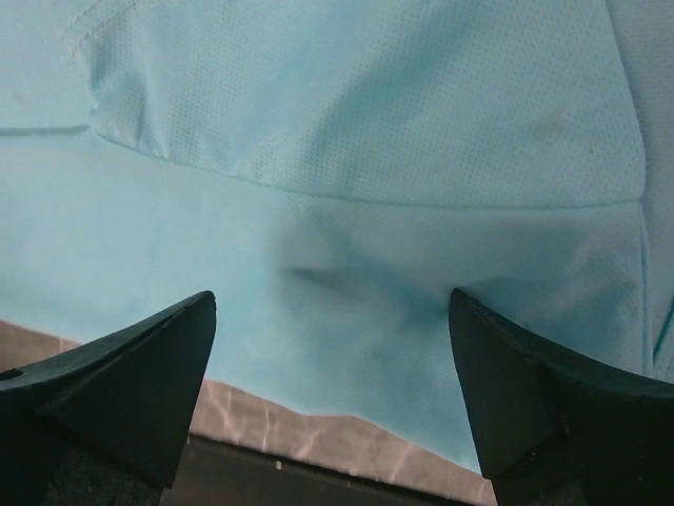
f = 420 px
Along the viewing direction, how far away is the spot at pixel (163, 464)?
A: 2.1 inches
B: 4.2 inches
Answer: B
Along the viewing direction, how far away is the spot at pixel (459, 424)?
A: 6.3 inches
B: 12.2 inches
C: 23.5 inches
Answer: A
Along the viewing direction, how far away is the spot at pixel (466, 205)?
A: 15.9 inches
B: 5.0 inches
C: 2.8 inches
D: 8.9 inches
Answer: B
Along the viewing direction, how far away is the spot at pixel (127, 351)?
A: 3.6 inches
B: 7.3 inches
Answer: A
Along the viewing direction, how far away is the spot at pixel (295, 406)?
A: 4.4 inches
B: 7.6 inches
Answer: B
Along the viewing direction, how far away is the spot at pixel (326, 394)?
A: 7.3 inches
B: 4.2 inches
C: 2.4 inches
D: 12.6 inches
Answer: A
